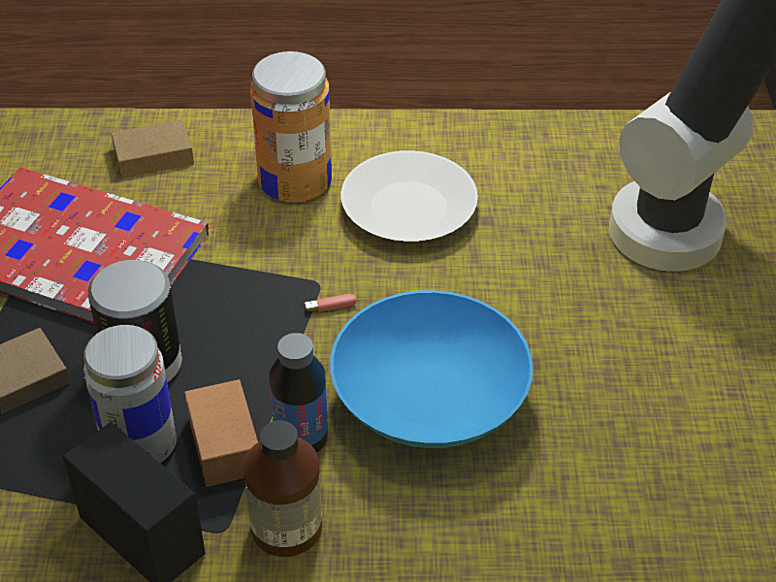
Question: Need depth of the surface at [347, 358] from the camera.
Answer: 1.22 meters

Question: At what distance from the camera does the plate @ [409, 195] appear?
Answer: 1.42 meters

Question: The bottle @ [283, 491] or the plug @ [331, 303], which one's closer?
Answer: The bottle

